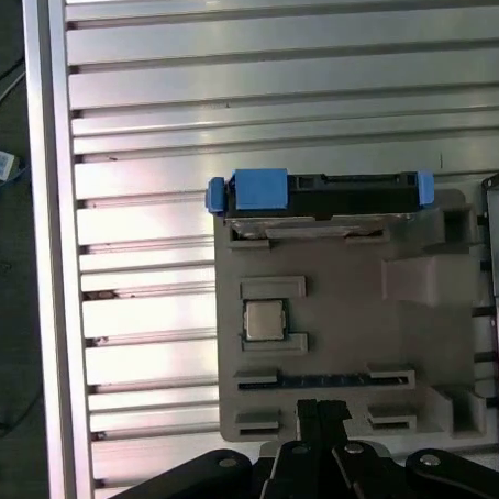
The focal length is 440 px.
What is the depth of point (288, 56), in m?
0.39
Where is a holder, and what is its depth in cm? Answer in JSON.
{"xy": [425, 347], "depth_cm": 37.2}
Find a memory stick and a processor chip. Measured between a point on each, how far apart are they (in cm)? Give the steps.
Memory stick: pixel (321, 383), depth: about 35.6 cm
Processor chip: pixel (263, 321), depth: about 35.9 cm
Offset in the image plane: about 6.9 cm
Depth offset = 35.9 - 35.6 = 0.3 cm
Total distance = sqrt(offset in the image plane^2 + depth offset^2) = sqrt(6.9^2 + 0.3^2) = 6.9 cm
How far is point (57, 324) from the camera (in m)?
0.37
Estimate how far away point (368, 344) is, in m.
0.37
